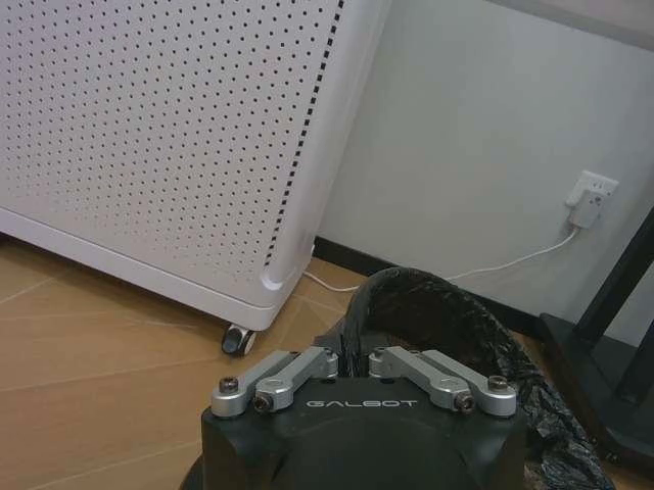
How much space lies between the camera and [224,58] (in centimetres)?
48.8

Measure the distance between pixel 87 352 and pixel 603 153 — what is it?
3.448ft

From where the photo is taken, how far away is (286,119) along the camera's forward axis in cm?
50.0

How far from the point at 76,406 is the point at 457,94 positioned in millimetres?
895

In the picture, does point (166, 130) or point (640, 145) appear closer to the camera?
point (166, 130)

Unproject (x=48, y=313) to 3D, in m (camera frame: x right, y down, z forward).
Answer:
(-0.413, 0.091, 0.584)

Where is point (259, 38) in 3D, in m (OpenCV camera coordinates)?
(-0.084, -0.254, 0.474)

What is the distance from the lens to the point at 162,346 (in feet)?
1.970

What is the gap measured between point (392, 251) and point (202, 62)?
675 millimetres

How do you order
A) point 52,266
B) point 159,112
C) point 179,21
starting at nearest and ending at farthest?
point 179,21, point 159,112, point 52,266

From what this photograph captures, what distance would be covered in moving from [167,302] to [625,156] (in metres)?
0.991

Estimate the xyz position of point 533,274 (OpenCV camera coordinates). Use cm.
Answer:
(50.5, 5.5, 99.2)

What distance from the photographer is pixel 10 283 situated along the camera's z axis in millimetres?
614

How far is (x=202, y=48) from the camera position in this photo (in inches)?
19.23

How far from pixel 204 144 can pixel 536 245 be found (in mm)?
807

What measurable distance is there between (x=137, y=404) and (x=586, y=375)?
777 mm

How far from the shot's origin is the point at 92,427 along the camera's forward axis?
45.2cm

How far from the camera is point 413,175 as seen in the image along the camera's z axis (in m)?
0.967

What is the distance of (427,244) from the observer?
3.337 ft

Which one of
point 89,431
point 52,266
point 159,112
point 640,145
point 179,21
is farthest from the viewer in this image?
point 640,145

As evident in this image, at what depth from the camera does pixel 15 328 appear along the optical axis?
1.772ft

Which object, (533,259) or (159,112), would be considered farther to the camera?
(533,259)
